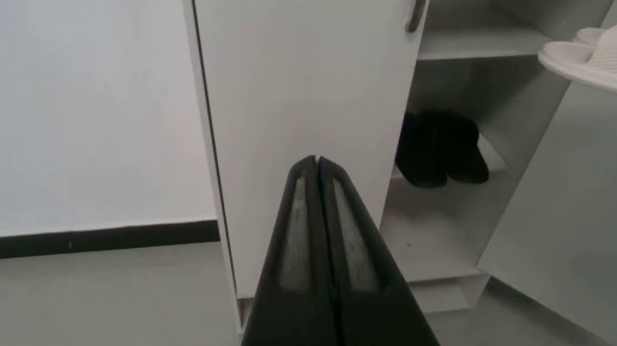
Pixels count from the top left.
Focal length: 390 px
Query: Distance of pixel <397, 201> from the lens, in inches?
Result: 37.2 in
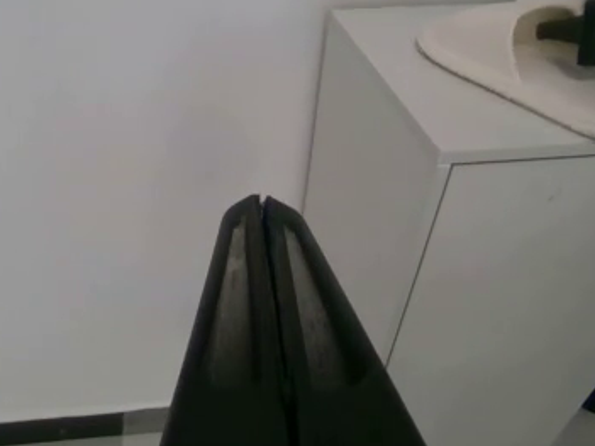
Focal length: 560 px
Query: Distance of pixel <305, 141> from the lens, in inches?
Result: 26.9 in
